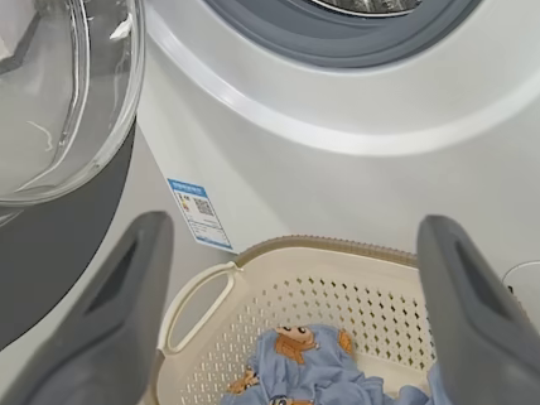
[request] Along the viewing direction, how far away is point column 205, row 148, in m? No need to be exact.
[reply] approximately 0.68 m
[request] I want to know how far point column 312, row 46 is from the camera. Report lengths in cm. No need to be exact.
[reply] approximately 52 cm
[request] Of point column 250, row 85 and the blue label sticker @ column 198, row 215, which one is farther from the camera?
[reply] the blue label sticker @ column 198, row 215
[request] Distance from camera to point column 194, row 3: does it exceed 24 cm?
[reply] yes
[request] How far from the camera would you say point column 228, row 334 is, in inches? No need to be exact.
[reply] approximately 24 in
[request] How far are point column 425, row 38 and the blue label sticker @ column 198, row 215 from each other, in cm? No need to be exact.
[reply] approximately 41 cm
